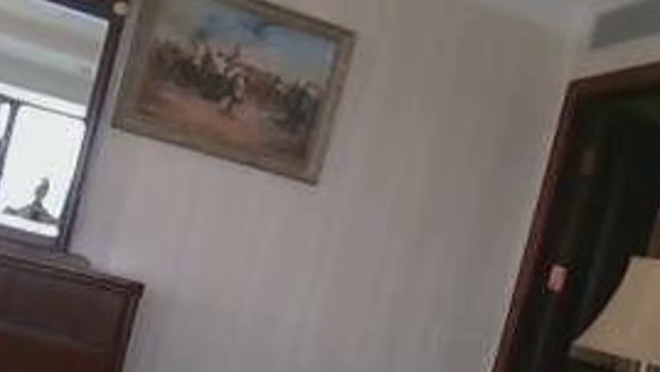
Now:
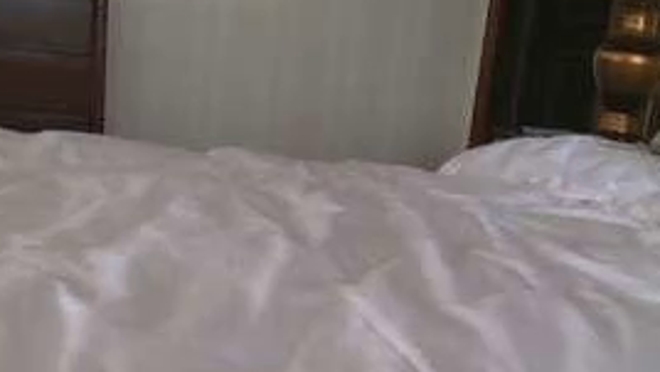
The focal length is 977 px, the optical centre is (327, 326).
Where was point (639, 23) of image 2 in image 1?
out of view
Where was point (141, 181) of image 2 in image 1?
out of view
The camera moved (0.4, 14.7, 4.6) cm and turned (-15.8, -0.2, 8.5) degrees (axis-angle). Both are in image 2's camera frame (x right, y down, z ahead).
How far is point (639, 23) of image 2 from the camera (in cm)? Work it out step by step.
Match in image 1: out of view, so can't triangulate
Estimated depth ~ 270.9 cm
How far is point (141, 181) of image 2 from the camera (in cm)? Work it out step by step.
Match in image 1: out of view, so can't triangulate
Estimated depth ~ 123.9 cm
